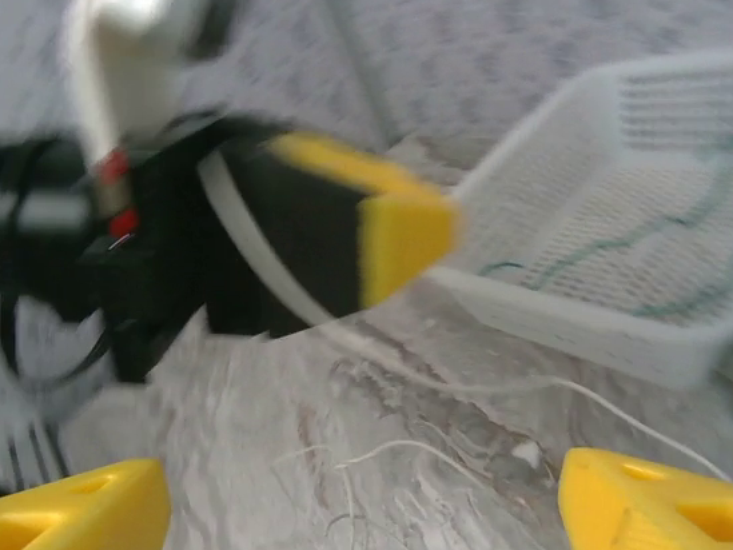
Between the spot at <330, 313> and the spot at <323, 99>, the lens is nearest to the spot at <330, 313>.
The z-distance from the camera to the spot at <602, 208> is 54.3 centimetres.
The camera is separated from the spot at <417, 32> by 77.8 centimetres.
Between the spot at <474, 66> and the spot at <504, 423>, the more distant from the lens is the spot at <474, 66>.
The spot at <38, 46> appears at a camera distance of 61.9 centimetres.
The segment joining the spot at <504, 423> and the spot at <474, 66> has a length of 53.7 centimetres.
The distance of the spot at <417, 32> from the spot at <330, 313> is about 72.7 centimetres.
